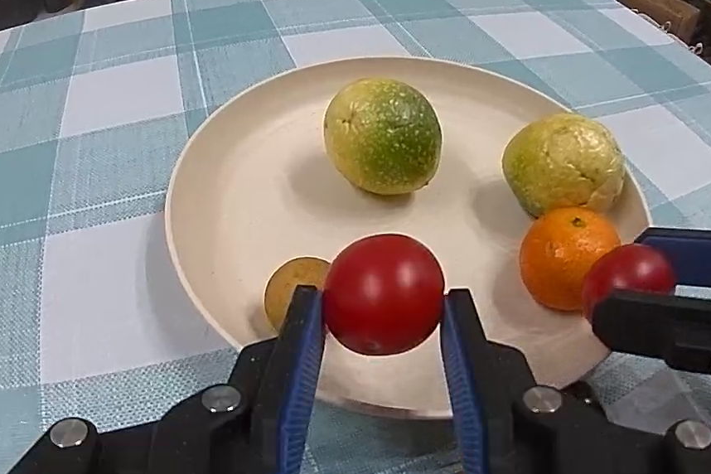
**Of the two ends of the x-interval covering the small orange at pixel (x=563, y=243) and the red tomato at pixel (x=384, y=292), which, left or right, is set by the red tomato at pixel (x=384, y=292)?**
left

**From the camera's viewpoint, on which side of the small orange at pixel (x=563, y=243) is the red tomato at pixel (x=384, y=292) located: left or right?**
left

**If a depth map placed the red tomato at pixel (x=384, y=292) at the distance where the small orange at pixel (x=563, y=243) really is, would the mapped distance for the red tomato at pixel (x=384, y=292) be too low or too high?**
too high

